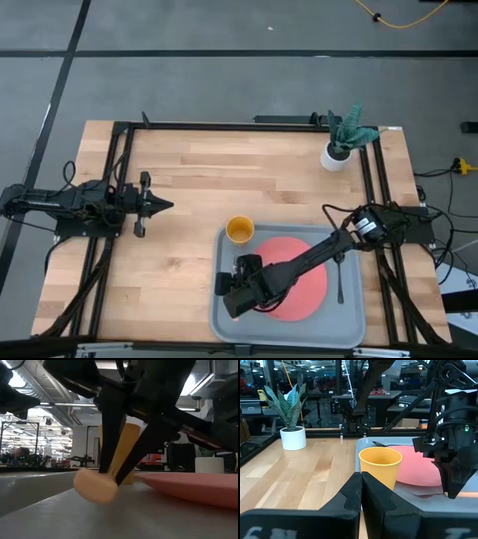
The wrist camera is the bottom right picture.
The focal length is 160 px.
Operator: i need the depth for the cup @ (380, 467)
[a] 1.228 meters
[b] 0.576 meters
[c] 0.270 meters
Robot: c
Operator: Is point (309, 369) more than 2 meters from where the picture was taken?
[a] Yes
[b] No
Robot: a
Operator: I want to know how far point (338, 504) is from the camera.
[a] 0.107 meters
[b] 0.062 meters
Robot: b
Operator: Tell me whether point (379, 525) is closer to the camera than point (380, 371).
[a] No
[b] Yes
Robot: b
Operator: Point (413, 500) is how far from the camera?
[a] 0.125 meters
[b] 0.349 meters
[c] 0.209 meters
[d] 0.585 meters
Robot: b
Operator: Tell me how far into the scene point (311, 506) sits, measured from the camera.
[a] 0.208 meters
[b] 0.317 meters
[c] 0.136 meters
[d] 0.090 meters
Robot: b
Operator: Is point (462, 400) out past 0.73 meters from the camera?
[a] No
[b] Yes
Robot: a
